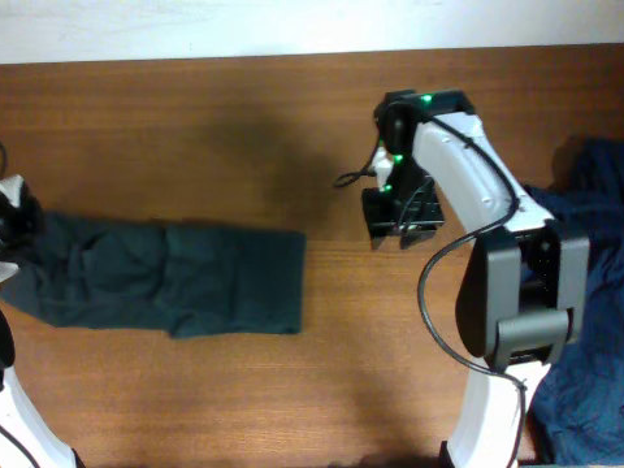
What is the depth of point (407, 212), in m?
0.781
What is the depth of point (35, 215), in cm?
78.9
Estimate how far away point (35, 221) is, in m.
0.782
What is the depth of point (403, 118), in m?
0.671
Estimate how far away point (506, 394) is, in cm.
58.3
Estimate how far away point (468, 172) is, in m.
0.583
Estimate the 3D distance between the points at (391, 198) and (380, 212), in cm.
3.2
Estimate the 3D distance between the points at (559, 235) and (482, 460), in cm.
28.4
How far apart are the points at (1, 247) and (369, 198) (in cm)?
49.6
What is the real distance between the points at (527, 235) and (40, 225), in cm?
57.5
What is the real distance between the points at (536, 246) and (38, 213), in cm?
59.5
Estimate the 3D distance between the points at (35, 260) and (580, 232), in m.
0.664
